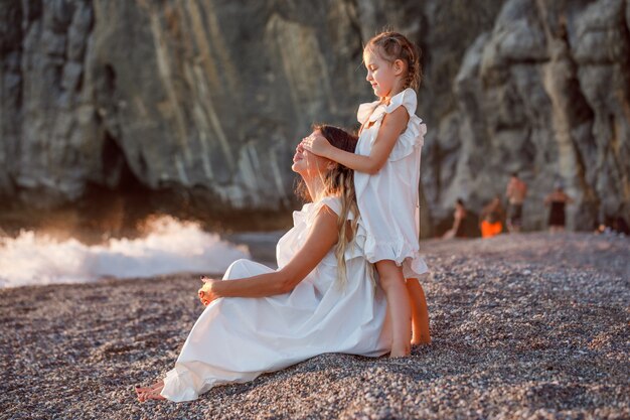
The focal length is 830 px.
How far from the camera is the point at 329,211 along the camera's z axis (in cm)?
469

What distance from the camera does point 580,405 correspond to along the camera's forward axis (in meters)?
3.47

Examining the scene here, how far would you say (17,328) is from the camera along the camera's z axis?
8023 millimetres

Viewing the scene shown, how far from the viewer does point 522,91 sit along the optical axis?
20359 mm

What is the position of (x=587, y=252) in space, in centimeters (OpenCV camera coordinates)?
(465, 72, 1427)

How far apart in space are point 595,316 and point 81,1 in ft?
94.1

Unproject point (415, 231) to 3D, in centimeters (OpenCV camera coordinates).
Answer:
(57, 12, 473)

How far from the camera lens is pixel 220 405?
428 centimetres

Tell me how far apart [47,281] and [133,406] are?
9308 millimetres

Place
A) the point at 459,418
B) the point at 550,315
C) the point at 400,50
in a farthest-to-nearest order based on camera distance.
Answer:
the point at 550,315, the point at 400,50, the point at 459,418

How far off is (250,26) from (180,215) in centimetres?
891

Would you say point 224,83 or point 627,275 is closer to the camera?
point 627,275

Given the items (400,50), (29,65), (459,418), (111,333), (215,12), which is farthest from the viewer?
(29,65)

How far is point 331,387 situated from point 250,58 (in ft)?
78.4

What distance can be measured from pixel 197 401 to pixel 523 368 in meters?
1.70

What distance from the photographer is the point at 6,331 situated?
25.7 feet

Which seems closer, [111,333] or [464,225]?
[111,333]

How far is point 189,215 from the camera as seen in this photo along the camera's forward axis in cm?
3219

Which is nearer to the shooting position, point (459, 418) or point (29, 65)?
point (459, 418)

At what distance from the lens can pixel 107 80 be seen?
98.9 ft

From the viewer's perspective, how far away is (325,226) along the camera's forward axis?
4668mm

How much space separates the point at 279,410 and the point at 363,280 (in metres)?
1.03

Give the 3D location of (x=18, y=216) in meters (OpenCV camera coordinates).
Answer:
(-12.27, 0.25, 34.56)
